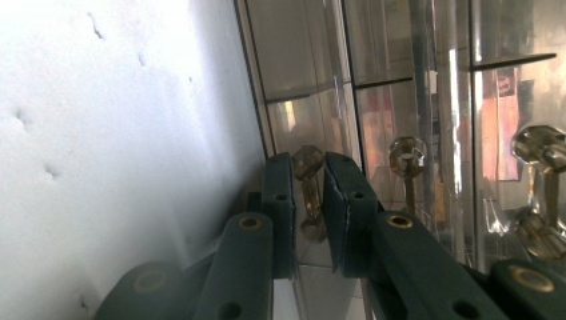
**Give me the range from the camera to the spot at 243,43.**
Roughly 9.1 cm

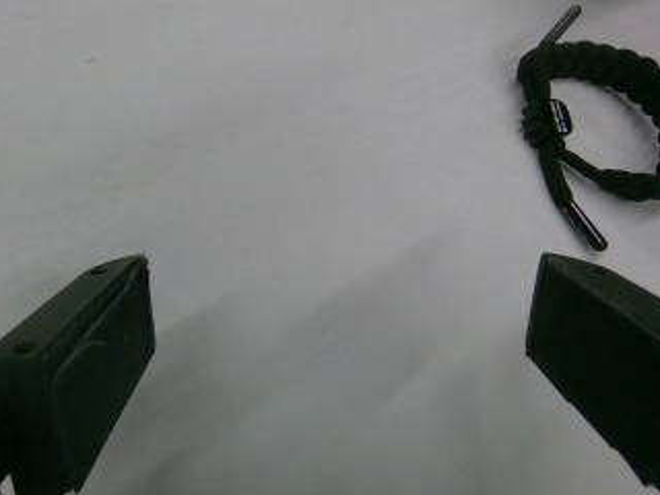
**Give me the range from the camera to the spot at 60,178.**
Roughly 12.7 cm

